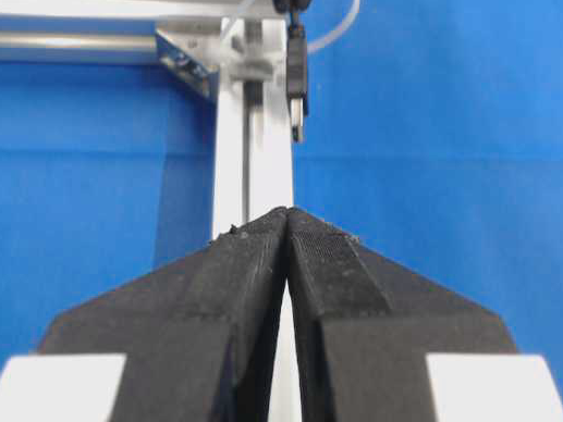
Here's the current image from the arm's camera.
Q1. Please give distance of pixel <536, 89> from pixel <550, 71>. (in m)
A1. Approx. 0.018 m.

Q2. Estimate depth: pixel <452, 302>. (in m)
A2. Approx. 0.082 m.

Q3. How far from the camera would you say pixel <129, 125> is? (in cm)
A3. Approx. 30.6 cm.

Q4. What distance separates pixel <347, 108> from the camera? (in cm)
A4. Approx. 32.5 cm.

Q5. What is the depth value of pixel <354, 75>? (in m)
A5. Approx. 0.340 m.

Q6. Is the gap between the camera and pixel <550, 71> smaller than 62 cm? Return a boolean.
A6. True

